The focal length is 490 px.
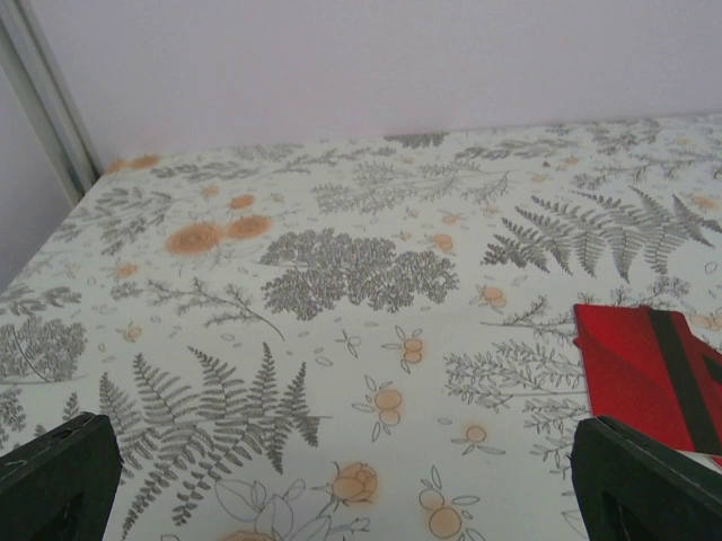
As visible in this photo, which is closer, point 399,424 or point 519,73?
point 399,424

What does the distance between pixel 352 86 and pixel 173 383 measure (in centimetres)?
30.3

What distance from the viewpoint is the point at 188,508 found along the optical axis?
0.199 metres

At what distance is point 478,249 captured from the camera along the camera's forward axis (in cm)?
32.0

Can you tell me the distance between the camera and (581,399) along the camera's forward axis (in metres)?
0.229

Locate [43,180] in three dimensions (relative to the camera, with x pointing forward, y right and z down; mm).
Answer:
(418, -283, -80)

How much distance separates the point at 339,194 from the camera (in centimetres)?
38.7

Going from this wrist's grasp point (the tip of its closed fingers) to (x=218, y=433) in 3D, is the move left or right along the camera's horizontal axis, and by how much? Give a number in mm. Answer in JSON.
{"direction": "left", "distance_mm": 64}

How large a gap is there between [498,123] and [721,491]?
432 mm

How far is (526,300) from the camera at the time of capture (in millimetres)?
281

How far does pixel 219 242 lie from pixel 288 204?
0.064 metres

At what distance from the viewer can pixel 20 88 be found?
391mm

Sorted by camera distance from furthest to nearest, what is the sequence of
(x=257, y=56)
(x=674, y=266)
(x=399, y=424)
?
(x=257, y=56), (x=674, y=266), (x=399, y=424)

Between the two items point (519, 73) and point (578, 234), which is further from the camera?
point (519, 73)

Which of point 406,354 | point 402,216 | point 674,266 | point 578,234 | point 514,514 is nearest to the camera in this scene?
point 514,514

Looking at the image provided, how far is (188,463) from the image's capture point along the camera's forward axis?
0.701 ft

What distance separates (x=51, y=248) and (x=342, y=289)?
0.756 feet

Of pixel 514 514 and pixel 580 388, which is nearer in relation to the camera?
pixel 514 514

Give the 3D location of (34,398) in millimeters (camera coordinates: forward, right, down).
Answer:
(247, -172, 67)

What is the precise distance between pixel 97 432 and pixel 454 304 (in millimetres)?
219

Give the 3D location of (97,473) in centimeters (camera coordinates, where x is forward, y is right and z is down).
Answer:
(8.8, -4.9, 3.8)

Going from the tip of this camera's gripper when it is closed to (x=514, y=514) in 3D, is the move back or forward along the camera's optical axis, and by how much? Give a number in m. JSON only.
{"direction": "forward", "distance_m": 0.095}

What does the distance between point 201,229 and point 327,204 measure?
97 millimetres

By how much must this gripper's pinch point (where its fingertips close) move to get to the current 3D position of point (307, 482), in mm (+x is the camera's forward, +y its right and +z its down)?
(109, -20, 55)

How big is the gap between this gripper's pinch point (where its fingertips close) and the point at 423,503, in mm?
120

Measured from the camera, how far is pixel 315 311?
285 mm

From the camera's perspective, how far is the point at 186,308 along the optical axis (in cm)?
29.4
